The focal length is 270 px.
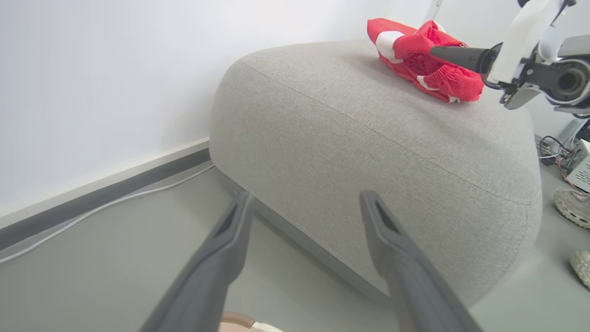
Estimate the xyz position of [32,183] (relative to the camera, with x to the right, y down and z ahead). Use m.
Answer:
(-0.452, 0.031, 0.463)

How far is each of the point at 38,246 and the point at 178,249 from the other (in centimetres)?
23.6

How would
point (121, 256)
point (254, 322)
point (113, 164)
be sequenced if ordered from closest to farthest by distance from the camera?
point (254, 322), point (121, 256), point (113, 164)

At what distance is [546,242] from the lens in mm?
750

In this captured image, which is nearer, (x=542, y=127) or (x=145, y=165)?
(x=145, y=165)

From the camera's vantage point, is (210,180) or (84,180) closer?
(84,180)

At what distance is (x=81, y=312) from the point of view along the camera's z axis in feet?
1.315

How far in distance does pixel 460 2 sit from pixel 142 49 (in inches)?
54.56

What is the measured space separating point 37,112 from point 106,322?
1.113ft

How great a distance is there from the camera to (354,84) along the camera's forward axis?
418 millimetres

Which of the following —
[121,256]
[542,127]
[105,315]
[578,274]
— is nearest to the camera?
[105,315]

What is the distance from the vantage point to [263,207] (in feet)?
1.755

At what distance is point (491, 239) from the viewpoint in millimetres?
295

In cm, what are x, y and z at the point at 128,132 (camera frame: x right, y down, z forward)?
(-33.6, -6.7, 55.6)

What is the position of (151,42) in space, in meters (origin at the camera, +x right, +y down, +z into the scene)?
(-0.256, -0.221, 0.494)

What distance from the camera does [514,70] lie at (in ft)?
0.806

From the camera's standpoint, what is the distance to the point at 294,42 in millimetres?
789

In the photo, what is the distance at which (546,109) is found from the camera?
1238mm

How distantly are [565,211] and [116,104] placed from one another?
4.645 feet

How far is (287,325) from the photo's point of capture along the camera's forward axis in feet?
1.464

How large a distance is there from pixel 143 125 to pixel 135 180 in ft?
0.431

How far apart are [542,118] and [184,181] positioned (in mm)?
1707

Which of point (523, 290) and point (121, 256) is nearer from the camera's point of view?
point (121, 256)
